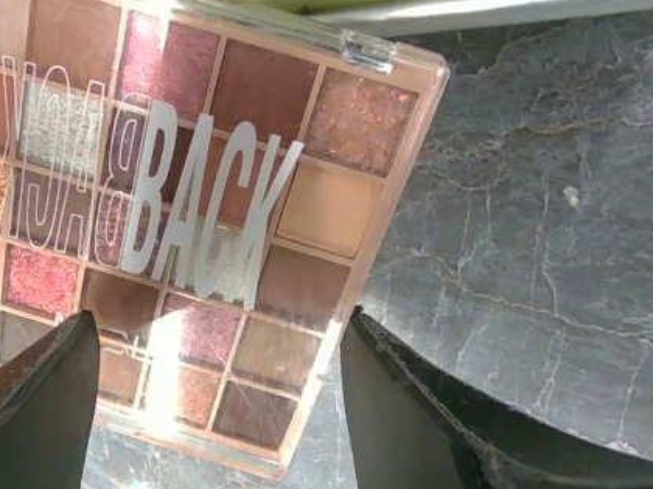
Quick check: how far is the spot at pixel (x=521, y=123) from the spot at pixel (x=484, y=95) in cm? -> That's roughly 1.3 cm.
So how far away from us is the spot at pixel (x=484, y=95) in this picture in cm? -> I'd estimate 19.3 cm.
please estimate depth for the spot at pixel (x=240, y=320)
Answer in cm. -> I'd estimate 14.8 cm.
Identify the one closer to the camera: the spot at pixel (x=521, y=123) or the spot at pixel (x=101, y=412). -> The closer one is the spot at pixel (x=101, y=412).
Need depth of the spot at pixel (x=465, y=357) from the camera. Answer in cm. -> 20.8 cm, roughly.
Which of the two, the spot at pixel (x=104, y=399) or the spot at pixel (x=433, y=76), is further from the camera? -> The farther one is the spot at pixel (x=104, y=399).
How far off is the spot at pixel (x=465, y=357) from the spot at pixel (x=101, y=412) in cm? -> They're about 10.7 cm apart.
